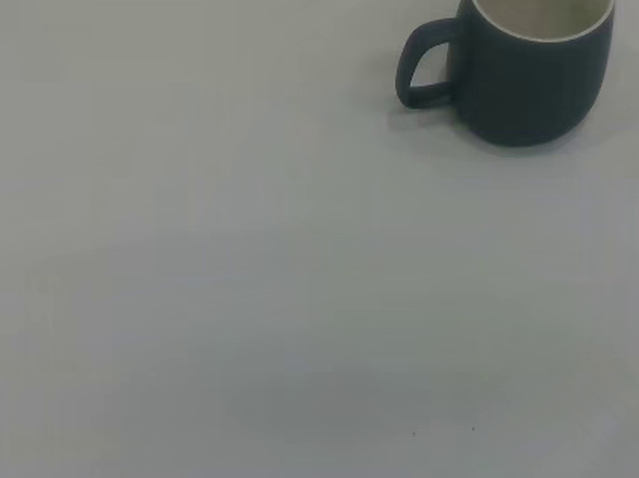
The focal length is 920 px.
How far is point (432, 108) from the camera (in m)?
0.58
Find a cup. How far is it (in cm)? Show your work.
Location: (533, 61)
Edge pixels: (397, 65), (606, 65)
Apparent size = 606 − 397 = 209 px
Real size ≈ 11.9 cm
Depth = focal length × real size / apparent size = 920 × 11.9 / 209 = 52.4 cm
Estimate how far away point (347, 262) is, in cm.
53.8
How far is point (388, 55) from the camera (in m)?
0.60
